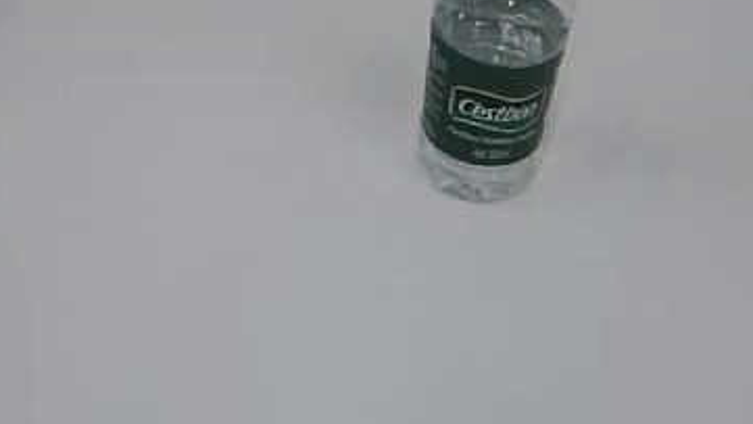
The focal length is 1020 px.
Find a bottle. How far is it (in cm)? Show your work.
Pixel: (497, 51)
Edge pixels: (429, 33), (565, 58)
Size in the image = √((565 − 429)² + (58 − 33)²) = 138 px
Physical size ≈ 5.8 cm
Depth = focal length × physical size / size in the image = 1020 × 5.8 / 138 = 42.9 cm
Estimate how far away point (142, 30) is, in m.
0.54
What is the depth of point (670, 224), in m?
0.49
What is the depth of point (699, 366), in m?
0.43
